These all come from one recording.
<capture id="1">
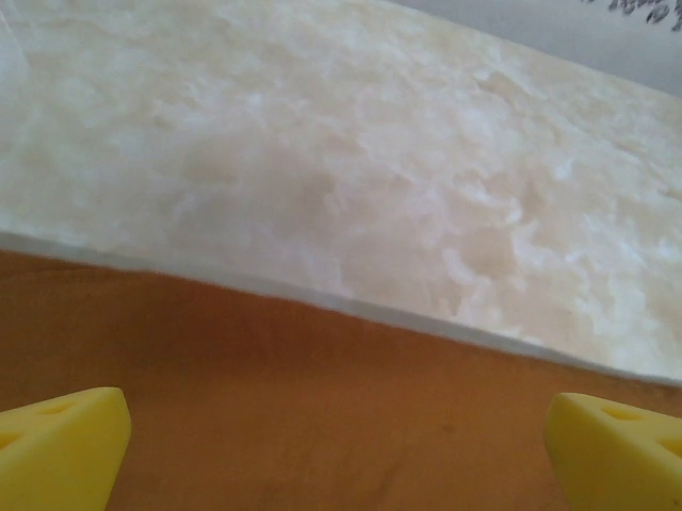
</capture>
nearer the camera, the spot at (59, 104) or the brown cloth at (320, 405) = brown cloth at (320, 405)
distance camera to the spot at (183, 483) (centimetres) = 16.3
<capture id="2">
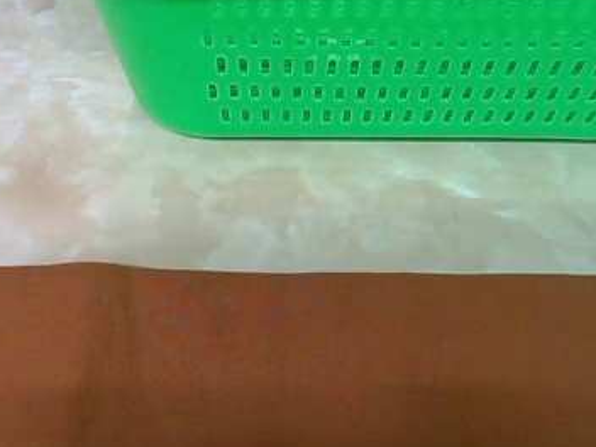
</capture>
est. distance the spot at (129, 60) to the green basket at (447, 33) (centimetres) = 10.6
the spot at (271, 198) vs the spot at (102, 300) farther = spot at (271, 198)
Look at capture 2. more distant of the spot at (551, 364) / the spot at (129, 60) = spot at (129, 60)
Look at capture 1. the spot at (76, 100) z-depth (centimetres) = 23.3
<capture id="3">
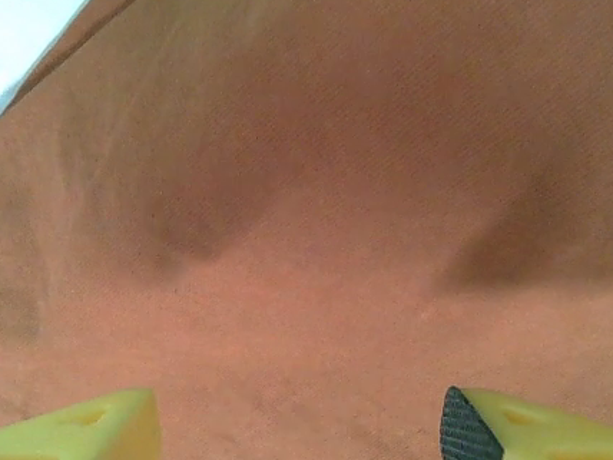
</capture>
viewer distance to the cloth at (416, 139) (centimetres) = 12.5
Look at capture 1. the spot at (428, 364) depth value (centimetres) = 20.8
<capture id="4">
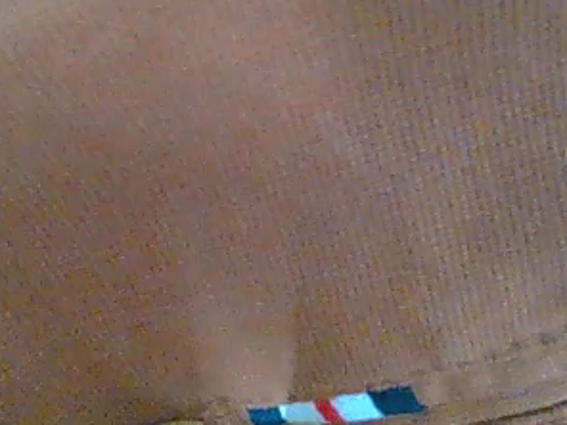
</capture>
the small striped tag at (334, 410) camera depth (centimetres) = 8.9
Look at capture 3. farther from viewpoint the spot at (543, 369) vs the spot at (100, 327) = spot at (100, 327)
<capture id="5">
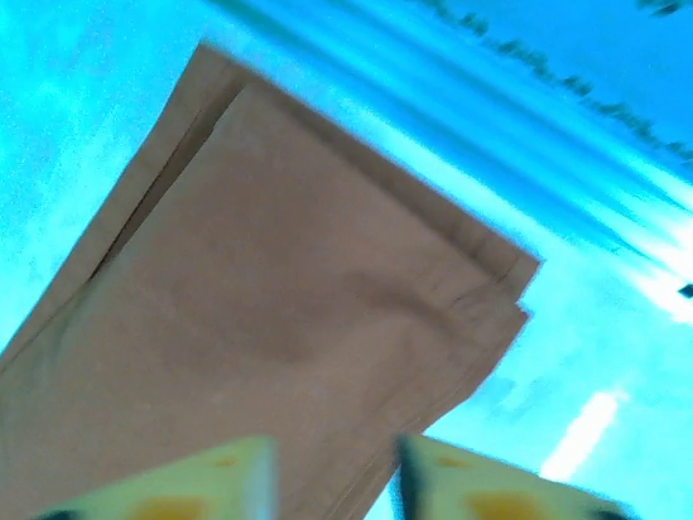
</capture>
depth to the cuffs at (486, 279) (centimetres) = 21.2
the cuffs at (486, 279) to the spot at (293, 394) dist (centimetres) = 10.0
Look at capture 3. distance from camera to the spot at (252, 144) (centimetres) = 13.4
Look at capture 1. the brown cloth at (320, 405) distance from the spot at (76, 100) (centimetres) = 21.2
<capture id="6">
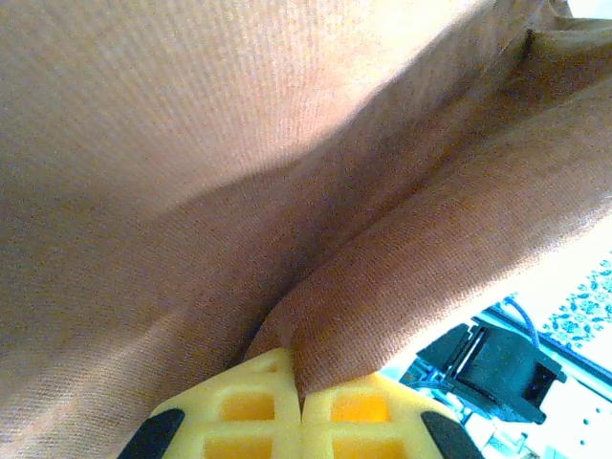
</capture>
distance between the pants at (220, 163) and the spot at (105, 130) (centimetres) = 2.8
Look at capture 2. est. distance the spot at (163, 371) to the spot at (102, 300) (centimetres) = 3.4
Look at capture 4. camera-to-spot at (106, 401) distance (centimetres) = 8.6
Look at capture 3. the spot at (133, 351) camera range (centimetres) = 16.3
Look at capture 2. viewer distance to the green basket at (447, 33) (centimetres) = 21.4
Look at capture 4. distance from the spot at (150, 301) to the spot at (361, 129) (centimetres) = 3.1
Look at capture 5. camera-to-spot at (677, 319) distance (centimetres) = 21.4
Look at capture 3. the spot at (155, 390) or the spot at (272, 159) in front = spot at (272, 159)
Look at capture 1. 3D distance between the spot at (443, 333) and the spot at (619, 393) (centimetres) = 10.5
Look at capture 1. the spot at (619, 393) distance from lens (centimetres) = 23.1
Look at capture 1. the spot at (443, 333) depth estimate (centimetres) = 22.8
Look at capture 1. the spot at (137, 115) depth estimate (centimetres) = 23.8
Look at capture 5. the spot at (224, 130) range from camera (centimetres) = 22.6
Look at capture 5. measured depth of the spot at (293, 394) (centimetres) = 22.6
